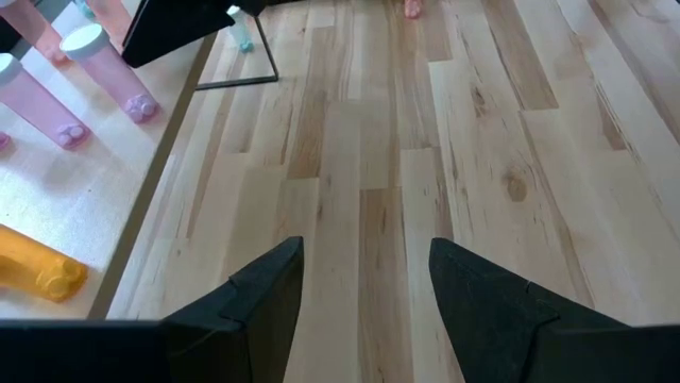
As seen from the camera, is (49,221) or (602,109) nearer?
(49,221)

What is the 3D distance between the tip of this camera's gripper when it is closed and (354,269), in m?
0.21

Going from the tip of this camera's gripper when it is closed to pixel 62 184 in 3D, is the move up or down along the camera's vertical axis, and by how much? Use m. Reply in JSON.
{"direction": "up", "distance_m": 0.026}

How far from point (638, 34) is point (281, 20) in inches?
19.46

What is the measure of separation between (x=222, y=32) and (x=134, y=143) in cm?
41.7

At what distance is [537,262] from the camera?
0.29m

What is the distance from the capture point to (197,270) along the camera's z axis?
1.128ft

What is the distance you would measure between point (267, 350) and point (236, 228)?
31.1cm

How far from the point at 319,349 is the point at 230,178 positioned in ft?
0.72

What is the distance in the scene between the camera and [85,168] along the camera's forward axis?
231 millimetres

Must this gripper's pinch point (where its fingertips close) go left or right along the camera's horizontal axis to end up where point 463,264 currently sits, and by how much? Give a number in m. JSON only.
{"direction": "right", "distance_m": 0.020}

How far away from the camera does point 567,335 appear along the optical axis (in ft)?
0.17

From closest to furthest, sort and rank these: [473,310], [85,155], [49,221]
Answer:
[473,310], [49,221], [85,155]

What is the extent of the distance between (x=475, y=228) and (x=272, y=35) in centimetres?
43.3

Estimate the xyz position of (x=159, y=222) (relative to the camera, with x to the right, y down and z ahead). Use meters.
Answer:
(-0.204, 0.032, 0.383)

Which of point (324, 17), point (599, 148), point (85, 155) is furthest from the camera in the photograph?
point (324, 17)

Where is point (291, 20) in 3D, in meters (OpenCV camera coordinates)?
(-0.083, -0.284, 0.560)

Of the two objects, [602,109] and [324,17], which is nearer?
[602,109]

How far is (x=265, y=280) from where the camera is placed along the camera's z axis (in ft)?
0.24

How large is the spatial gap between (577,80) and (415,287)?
1.022 feet

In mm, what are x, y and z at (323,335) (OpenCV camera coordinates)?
(-16, 120, 292)

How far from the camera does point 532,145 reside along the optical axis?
0.36 meters

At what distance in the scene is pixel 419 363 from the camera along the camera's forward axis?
0.27 metres

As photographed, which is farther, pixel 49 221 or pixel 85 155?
pixel 85 155

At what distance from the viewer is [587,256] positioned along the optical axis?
11.42 inches

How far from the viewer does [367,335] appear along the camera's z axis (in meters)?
0.29

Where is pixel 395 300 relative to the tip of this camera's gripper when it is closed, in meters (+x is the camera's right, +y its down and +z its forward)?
(0.036, 0.072, 0.188)
